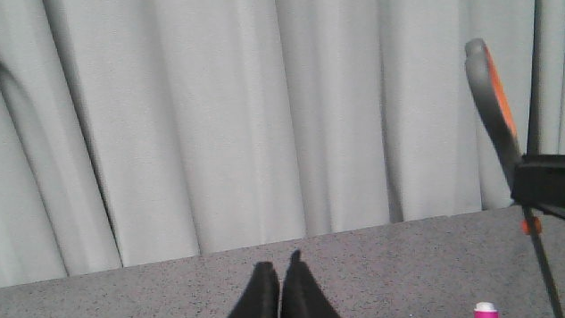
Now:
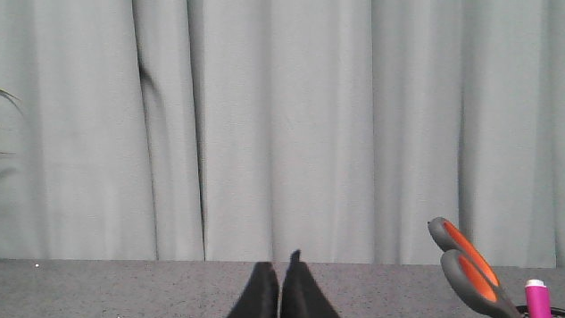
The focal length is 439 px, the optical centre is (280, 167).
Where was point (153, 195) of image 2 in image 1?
[46, 207]
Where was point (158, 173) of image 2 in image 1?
[46, 182]
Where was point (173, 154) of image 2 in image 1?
[59, 160]
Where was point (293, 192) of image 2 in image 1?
[211, 176]
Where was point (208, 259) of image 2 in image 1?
[127, 264]
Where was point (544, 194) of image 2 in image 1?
[468, 142]
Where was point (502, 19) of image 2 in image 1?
out of view
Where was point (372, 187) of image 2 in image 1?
[295, 161]
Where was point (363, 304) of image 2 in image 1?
hidden
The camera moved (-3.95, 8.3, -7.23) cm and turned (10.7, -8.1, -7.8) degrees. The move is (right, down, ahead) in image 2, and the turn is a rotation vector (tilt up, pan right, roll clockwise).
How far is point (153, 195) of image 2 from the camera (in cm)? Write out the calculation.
In image 1: (46, 207)
Lens distortion: small
Without the rotation = (46, 207) rotated by (-10.7, 8.1, 7.8) degrees = (107, 259)
Shift in y = 259 - 195 = 64 px
Pixels from centre = 259 - 167 = 92 px
Depth = (focal length * move down - pixels from centre * move ahead) / shift = (439 * 8.3 - 92 * (-7.23)) / 64 = (3643.7 - (-665.16)) / 64 = 4308.86 / 64 = 67.3 cm
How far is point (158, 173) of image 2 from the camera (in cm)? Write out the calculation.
In image 1: (46, 182)
Lens distortion: small
Without the rotation = (46, 182) rotated by (-10.7, 8.1, 7.8) degrees = (112, 235)
Shift in y = 235 - 173 = 62 px
Pixels from centre = 235 - 167 = 68 px
Depth = (focal length * move down - pixels from centre * move ahead) / shift = (439 * 8.3 - 68 * (-7.23)) / 62 = (3643.7 - (-491.64)) / 62 = 4135.34 / 62 = 66.7 cm
